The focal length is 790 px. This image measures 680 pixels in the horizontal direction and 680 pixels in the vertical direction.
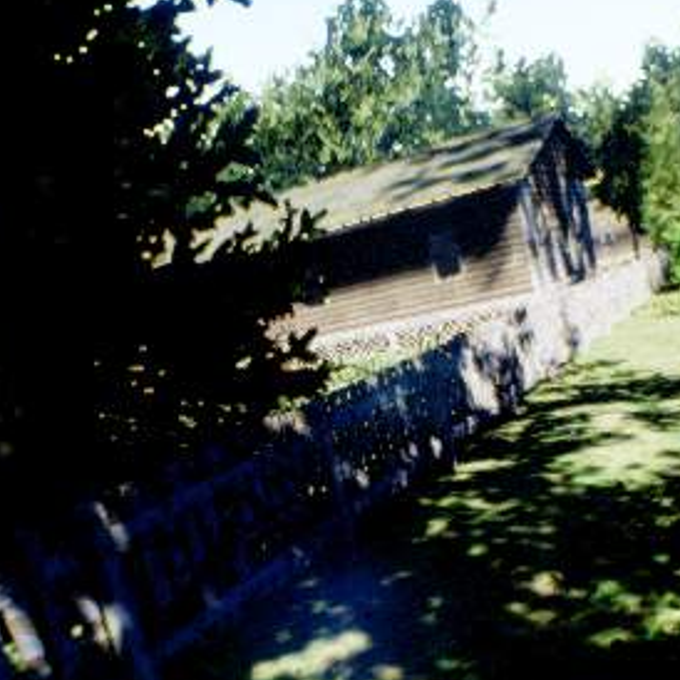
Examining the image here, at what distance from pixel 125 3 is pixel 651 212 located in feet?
106

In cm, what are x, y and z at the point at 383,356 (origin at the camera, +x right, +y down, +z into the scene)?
(149, 67, 2661)

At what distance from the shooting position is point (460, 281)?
26.0 meters

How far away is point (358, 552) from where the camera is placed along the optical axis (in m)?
6.93

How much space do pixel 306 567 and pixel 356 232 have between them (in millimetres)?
21267

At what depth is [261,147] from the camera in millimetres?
60806

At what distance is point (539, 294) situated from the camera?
25156 millimetres

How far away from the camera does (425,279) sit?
1046 inches

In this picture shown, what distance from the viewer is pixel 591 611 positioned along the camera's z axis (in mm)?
4777

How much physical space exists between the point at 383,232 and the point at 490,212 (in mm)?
3654

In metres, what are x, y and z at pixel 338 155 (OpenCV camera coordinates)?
(0.08, -11.76, 55.74)

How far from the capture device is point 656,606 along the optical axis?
4640mm

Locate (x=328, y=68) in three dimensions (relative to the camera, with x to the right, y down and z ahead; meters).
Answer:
(-0.61, -19.27, 62.85)

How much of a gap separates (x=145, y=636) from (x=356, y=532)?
3.25 m

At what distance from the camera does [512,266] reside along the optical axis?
2517cm

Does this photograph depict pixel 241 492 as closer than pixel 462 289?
Yes

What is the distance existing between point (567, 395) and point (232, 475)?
25.6 ft

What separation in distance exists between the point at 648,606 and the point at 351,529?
2.88 metres

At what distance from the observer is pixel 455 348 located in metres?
10.1
